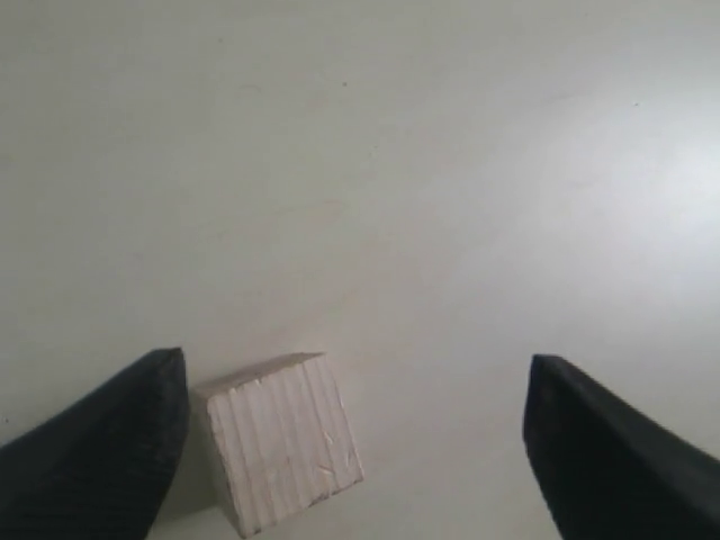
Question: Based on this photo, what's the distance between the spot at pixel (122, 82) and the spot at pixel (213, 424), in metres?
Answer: approx. 0.157 m

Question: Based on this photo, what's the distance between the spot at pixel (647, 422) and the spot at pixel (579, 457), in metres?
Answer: approx. 0.014 m

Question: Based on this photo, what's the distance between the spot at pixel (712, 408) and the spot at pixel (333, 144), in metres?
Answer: approx. 0.297 m

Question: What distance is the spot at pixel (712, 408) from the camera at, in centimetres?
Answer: approx. 36.0 cm

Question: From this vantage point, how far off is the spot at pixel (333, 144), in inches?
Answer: approx. 11.2 in

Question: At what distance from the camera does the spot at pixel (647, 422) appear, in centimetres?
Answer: approx. 8.8 cm

